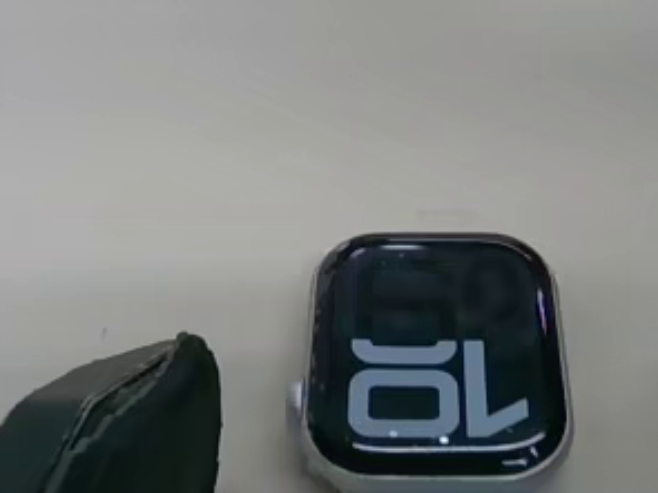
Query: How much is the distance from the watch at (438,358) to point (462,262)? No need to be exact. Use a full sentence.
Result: The distance from the watch at (438,358) to point (462,262) is 16 mm.
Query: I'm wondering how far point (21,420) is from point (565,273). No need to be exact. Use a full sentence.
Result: Taking depth into account, point (565,273) and point (21,420) are 85 mm apart.
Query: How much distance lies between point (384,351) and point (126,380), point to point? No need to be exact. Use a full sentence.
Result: The real-world distance between point (384,351) and point (126,380) is approximately 47 mm.
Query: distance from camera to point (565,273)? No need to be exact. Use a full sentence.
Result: Looking through the camera, point (565,273) is about 132 mm away.
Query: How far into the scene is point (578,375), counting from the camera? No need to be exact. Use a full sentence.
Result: Point (578,375) appears at a camera distance of 122 mm.
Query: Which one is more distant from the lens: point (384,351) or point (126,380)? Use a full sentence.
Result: Between point (126,380) and point (384,351), the one that lies farther from the camera is point (384,351).
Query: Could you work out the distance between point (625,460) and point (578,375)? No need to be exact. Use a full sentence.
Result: Measured point to point, point (625,460) and point (578,375) are 14 mm apart.
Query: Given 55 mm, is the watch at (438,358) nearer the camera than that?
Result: no
